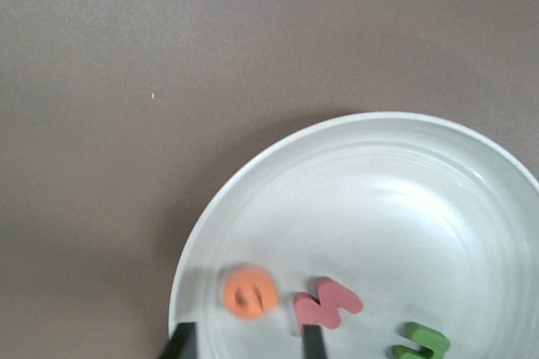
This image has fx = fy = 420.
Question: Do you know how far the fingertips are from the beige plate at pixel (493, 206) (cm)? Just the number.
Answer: 14

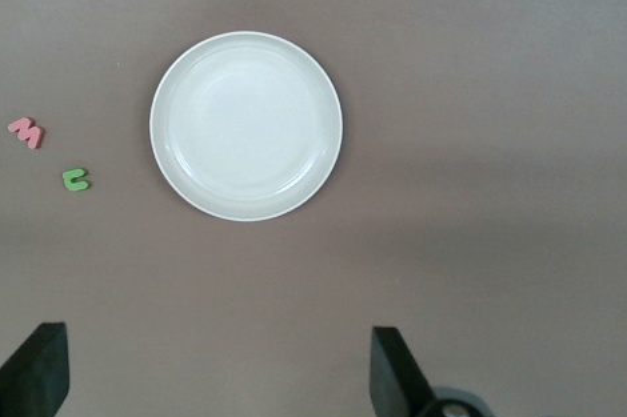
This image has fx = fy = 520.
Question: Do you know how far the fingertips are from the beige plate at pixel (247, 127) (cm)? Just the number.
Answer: 40

